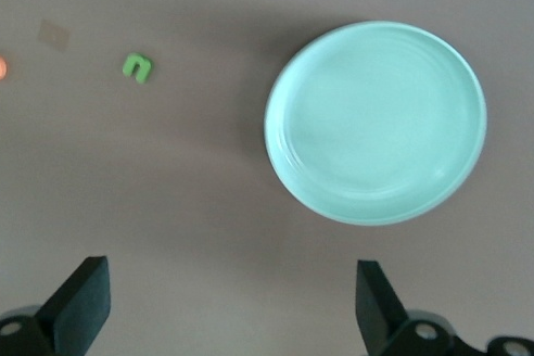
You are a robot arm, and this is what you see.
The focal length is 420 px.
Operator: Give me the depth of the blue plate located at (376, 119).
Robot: I'd say 40.1cm.
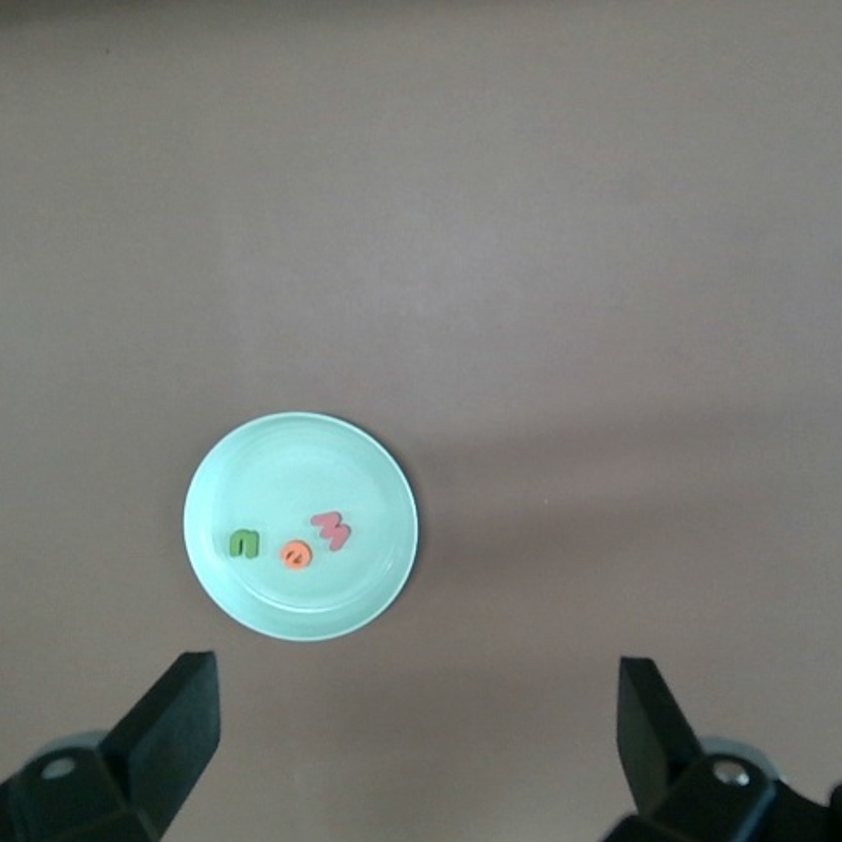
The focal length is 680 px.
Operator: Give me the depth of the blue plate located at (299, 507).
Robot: I'd say 59.3cm.
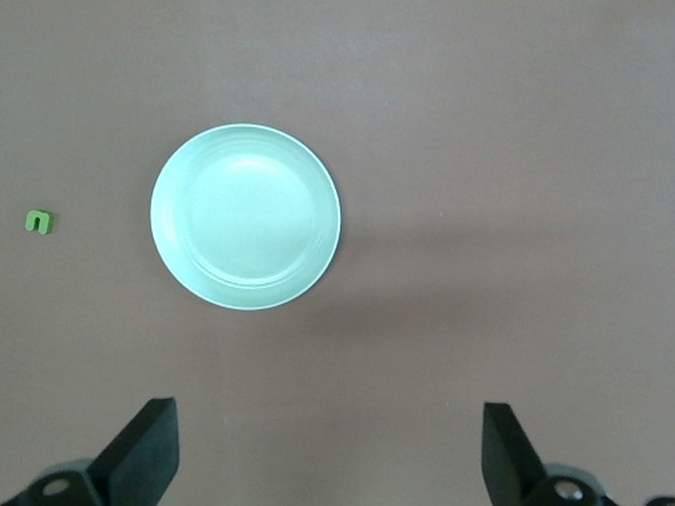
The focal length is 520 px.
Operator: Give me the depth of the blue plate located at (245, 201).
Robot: I'd say 56.3cm.
